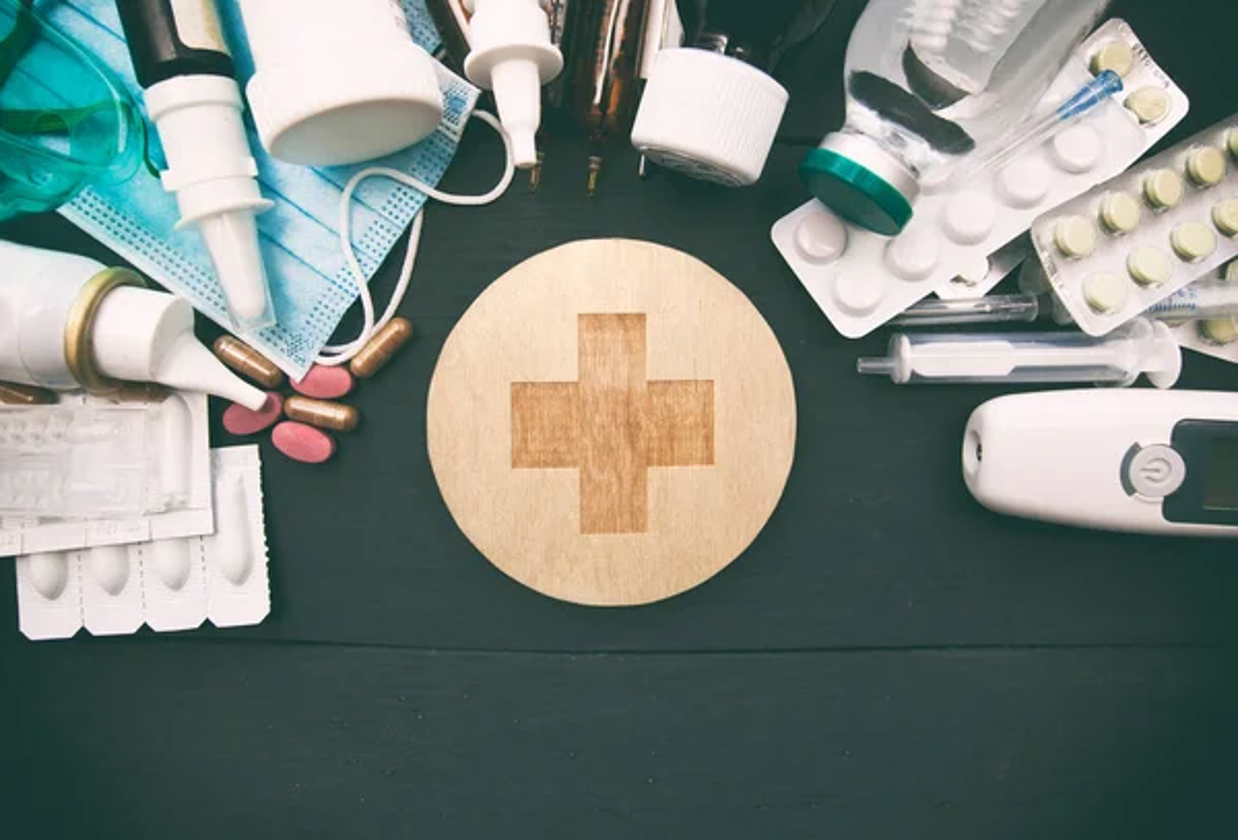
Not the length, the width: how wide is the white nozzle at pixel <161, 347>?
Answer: About 2.5 centimetres.
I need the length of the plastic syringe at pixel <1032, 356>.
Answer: About 9.2 centimetres.
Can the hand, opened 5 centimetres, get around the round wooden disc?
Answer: No.
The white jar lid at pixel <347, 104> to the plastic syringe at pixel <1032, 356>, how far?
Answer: About 19.9 centimetres.
